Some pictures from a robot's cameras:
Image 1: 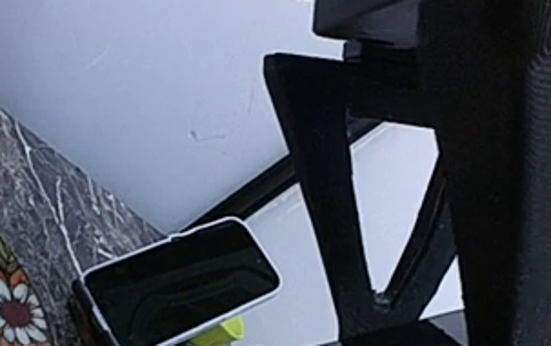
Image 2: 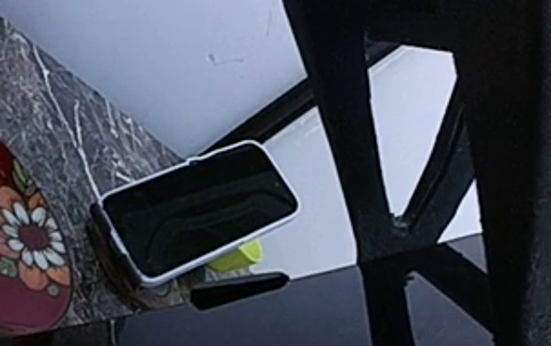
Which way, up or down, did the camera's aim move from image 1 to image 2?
down
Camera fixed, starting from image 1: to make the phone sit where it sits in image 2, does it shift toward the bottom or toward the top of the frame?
toward the top
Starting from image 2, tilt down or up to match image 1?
up
